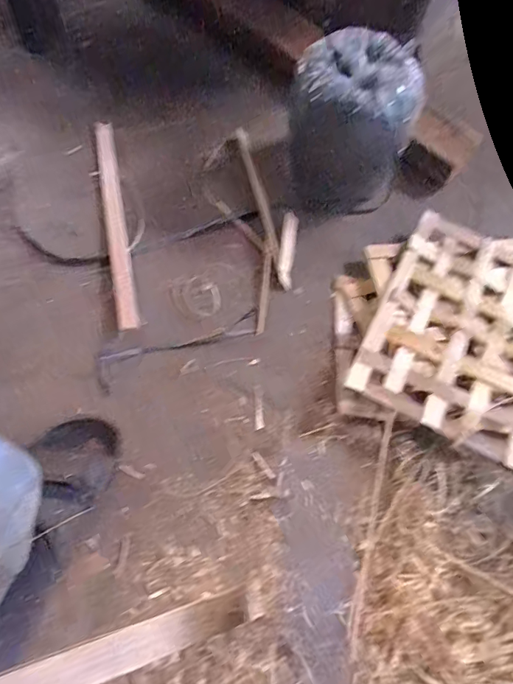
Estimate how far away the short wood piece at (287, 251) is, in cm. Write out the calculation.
Edges: (291, 211), (282, 288)
Physical size ≈ 11.7 cm
Size in the image = √((291 - 282)² + (288 - 211)²) = 78 px
Focal length ≈ 470 px
Depth = focal length × physical size / size in the image = 470 × 11.7 / 78 = 70.5 cm
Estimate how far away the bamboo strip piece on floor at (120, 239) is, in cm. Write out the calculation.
Edges: (99, 122), (130, 329)
Physical size ≈ 32.2 cm
Size in the image = √((130 - 99)² + (329 - 122)²) = 209 px
Depth = focal length × physical size / size in the image = 470 × 32.2 / 209 = 72.4 cm
